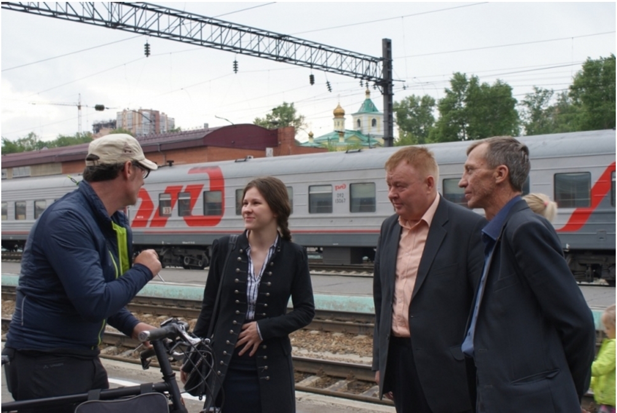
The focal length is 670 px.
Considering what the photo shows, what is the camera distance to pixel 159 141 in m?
46.2

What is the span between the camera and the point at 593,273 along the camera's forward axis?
612 inches

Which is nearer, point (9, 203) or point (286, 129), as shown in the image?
point (9, 203)

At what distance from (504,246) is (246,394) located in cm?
164

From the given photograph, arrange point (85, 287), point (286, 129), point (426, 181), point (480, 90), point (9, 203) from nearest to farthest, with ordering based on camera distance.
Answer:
point (85, 287) < point (426, 181) < point (9, 203) < point (286, 129) < point (480, 90)

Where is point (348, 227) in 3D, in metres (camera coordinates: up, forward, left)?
(-0.56, 18.20, -1.10)

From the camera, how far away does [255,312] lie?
372 cm

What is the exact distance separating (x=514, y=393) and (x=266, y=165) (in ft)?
58.2

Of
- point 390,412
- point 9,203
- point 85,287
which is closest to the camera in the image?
point 85,287

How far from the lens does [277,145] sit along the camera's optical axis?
4975 cm

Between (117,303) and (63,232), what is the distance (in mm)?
371

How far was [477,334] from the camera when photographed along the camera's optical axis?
9.78 ft

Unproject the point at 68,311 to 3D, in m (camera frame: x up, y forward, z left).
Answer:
(-0.45, 2.84, 1.02)

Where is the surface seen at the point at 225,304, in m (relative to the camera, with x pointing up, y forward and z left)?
(-0.55, 3.73, 0.46)

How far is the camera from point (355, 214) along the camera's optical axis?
18.0 metres

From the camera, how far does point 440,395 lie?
346 centimetres

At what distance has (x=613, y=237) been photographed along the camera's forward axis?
1440cm

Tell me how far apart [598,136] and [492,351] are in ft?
44.0

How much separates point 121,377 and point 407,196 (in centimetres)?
535

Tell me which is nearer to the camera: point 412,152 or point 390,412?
point 412,152

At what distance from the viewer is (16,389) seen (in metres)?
2.86

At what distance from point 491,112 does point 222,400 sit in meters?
63.4

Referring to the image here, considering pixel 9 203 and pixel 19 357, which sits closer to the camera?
pixel 19 357
